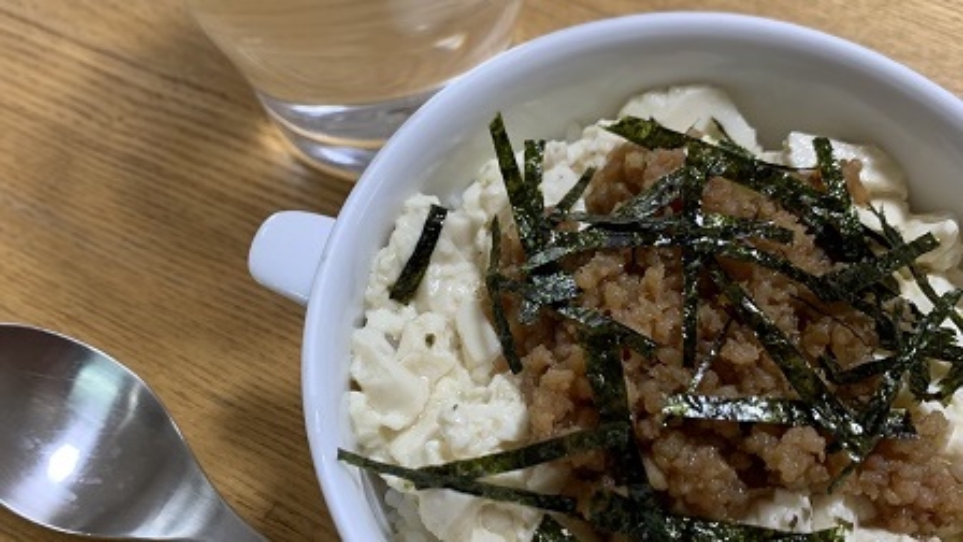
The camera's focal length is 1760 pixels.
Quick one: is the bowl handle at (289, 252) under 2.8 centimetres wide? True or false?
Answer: true
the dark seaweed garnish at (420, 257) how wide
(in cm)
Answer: around 0.4 centimetres
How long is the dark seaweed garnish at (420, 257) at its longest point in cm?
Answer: around 2.0 centimetres
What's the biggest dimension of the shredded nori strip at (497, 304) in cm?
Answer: around 2.8 centimetres
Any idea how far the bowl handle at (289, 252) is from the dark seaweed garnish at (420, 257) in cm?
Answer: around 2.6 centimetres
